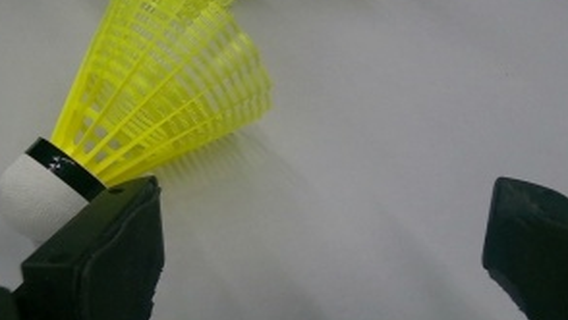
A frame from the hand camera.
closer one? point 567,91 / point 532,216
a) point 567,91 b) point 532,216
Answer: b
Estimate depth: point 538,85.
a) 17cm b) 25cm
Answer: b
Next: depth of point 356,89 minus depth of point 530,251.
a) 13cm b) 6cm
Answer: a
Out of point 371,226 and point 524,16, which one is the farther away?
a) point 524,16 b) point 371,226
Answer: a
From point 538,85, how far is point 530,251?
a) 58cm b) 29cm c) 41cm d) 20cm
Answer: d
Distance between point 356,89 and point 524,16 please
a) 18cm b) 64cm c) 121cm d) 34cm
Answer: a
